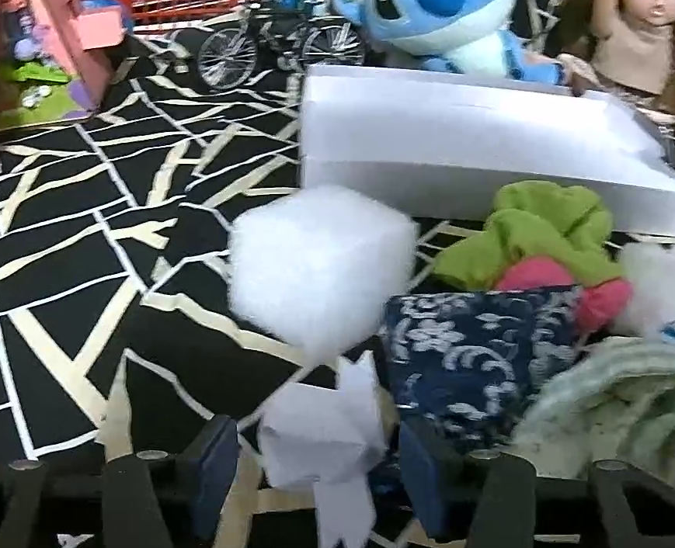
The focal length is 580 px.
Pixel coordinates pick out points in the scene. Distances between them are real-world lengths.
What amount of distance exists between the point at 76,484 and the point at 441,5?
49.3cm

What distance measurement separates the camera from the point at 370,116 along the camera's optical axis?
1.586 ft

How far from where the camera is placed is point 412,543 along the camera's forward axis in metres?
0.17

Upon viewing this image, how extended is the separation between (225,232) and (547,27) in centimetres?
49.9

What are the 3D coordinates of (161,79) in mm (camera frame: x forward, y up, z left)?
(559, 203, 181)

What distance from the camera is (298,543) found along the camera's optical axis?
170 mm

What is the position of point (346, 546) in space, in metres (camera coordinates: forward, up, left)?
(0.164, -0.083, -0.003)

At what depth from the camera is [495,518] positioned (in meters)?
0.07

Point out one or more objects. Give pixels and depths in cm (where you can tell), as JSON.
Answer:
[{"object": "pale green checked cloth", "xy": [636, 421]}, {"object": "navy floral pouch", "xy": [473, 343], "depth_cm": 20.1}, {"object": "white foam block", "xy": [318, 265], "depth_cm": 21.7}, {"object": "miniature bicycle", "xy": [279, 40], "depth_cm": 55.7}]

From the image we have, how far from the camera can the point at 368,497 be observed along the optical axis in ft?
0.57

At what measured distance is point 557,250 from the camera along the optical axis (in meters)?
0.23

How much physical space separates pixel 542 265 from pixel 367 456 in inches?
4.28

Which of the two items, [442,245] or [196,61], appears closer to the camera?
[442,245]

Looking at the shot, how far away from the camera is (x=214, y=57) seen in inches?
20.92

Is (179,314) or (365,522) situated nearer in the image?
(365,522)

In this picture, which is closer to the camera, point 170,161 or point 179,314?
point 179,314

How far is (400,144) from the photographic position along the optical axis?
0.43 meters

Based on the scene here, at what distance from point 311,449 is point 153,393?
7.5 centimetres
